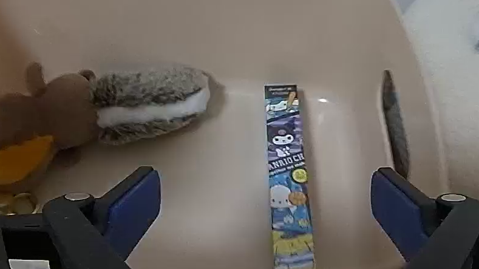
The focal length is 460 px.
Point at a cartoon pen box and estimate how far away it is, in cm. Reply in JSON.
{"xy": [292, 235], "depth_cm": 24.7}
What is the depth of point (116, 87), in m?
0.294
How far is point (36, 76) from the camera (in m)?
0.275
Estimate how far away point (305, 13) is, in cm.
30.4
